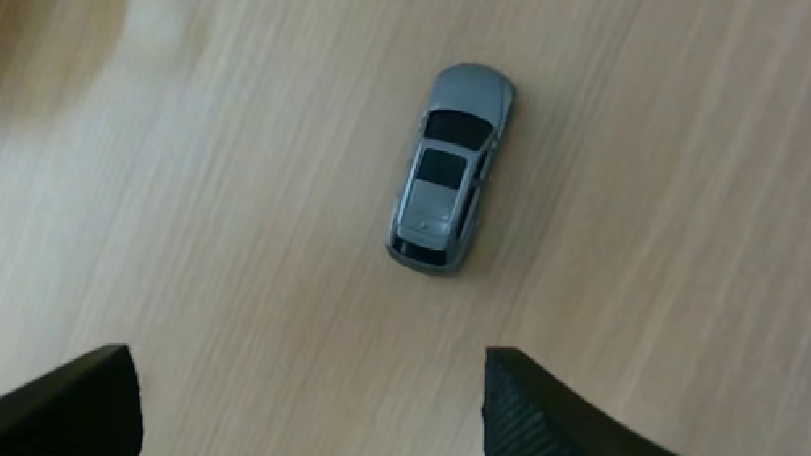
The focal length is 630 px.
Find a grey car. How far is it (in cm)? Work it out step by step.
Location: (449, 168)
Edges: (418, 270), (481, 65)
Size in the image = sqrt((481 - 418)^2 + (270 - 65)^2) = 214 px
Real size ≈ 6.6 cm
Distance = focal length * real size / size in the image = 630 * 6.6 / 214 = 19.4 cm
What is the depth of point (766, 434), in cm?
16.9
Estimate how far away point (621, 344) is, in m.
0.185
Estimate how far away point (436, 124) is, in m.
0.191
